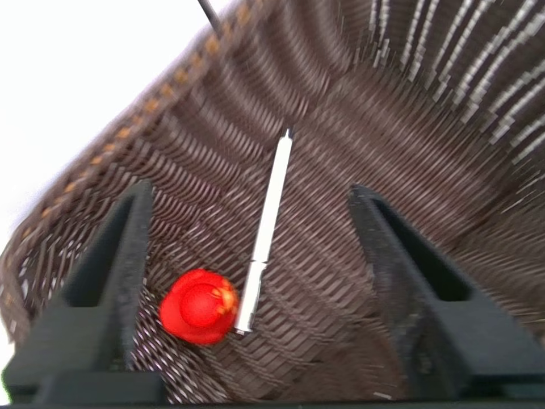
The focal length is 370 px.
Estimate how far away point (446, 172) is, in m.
0.225
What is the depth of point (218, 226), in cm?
26.7
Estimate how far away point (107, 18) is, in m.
0.144
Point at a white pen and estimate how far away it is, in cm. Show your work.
Pixel: (265, 230)
Opposite edges: (241, 333), (290, 128)
Span in the image = √((290 − 241)² + (333 − 128)²) = 211 px
True span ≈ 14.5 cm
Distance = focal length × true span / span in the image = 370 × 14.5 / 211 = 25.4 cm
